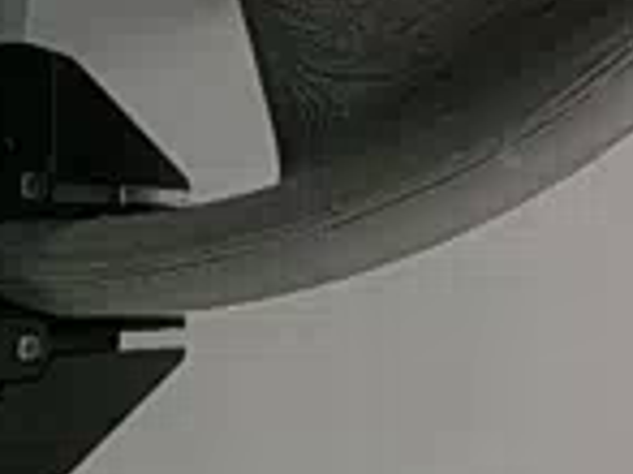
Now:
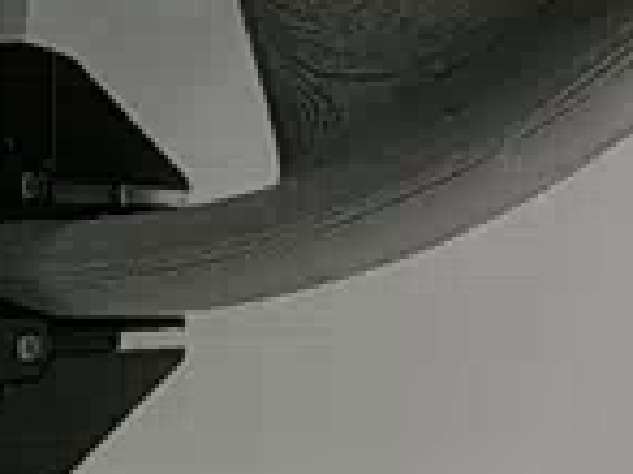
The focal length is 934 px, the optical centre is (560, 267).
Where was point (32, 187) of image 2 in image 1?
on the gripper
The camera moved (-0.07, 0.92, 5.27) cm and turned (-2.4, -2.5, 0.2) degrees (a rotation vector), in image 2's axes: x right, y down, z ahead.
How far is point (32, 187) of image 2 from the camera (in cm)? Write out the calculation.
Same point in image 1: it moves with the camera, so can't triangulate
Estimated depth ≈ 12.5 cm
